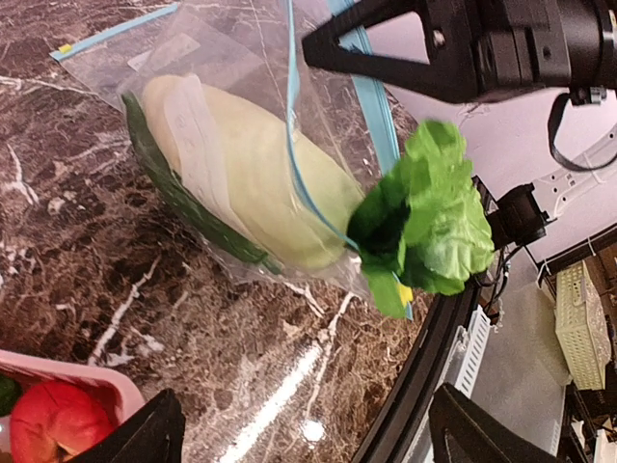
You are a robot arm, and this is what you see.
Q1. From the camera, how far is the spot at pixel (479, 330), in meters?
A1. 0.423

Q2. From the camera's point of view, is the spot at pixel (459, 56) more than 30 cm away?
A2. no

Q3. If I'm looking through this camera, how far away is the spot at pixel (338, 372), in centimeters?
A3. 28.2

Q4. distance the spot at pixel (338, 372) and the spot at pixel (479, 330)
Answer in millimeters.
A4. 269

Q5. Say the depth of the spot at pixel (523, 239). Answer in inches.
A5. 16.8

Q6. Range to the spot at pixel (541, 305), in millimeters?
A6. 597

